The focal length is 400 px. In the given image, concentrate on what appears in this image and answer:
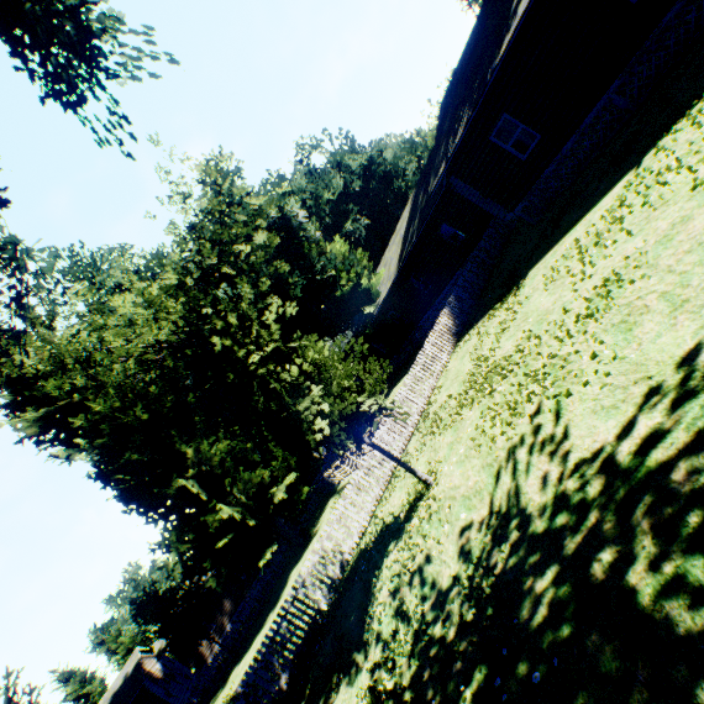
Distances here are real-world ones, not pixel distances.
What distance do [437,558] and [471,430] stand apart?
300cm

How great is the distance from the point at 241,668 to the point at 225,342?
20916mm

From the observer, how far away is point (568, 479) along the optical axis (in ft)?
17.2

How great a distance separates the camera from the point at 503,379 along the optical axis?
30.4ft

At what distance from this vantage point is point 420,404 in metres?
15.6

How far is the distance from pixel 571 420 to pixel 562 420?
0.21 m

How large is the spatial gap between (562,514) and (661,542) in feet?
5.27

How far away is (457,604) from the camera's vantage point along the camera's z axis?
19.8 feet

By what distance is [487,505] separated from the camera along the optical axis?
710 centimetres

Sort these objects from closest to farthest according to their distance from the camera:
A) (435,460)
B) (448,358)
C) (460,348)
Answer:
1. (435,460)
2. (460,348)
3. (448,358)

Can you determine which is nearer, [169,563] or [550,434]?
[550,434]

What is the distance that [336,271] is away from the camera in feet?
104

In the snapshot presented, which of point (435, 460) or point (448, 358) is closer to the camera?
point (435, 460)

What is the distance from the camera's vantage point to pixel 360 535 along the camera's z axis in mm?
12958

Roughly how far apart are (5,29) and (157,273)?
25.4 m

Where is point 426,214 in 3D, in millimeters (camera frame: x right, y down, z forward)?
(4303, -7856, 22624)

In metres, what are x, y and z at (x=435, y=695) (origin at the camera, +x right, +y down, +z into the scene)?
(1.14, 4.69, 5.23)

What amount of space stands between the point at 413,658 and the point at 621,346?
234 inches

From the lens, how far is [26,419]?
25.1m

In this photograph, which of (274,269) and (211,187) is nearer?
(274,269)

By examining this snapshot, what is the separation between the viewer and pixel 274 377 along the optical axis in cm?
886

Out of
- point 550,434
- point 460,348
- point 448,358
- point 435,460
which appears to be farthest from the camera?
point 448,358

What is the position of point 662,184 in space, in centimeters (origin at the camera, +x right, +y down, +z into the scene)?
(583, -314, 726)
